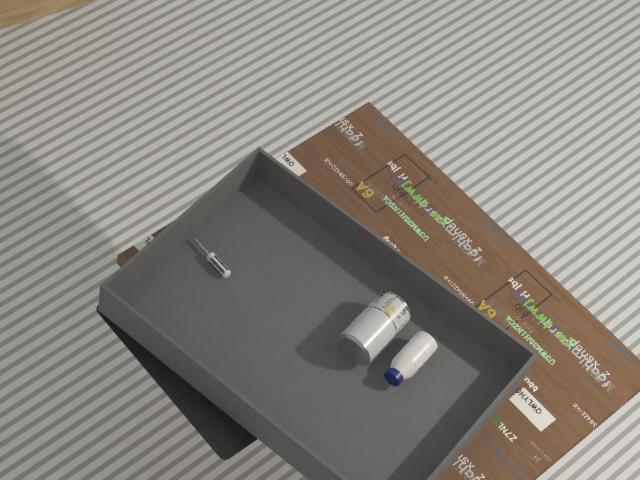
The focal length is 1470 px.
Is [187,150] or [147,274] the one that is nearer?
[147,274]

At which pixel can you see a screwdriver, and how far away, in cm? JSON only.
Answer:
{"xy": [215, 262], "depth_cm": 248.0}

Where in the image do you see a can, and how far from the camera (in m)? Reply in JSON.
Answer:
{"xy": [374, 328], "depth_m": 2.399}

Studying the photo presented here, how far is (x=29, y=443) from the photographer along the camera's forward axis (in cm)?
294.7

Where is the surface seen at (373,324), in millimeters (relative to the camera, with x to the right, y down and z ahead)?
(87, 138, 2402)

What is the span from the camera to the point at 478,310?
244.4cm

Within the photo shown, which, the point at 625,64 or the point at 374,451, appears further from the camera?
the point at 625,64

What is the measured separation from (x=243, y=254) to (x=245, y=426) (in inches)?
12.99

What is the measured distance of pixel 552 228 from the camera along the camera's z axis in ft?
11.393

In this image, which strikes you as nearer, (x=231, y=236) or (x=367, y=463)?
(x=367, y=463)

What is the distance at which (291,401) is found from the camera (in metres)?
2.372

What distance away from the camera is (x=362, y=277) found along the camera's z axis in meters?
2.532

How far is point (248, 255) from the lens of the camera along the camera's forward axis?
99.17 inches

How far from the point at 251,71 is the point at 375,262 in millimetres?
1175

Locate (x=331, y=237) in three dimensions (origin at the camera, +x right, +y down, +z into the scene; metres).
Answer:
(0.020, -0.004, 2.569)

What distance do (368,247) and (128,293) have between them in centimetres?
41.7

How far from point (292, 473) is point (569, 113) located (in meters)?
1.248

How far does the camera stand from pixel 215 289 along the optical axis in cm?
246.9

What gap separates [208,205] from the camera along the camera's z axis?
8.264 feet
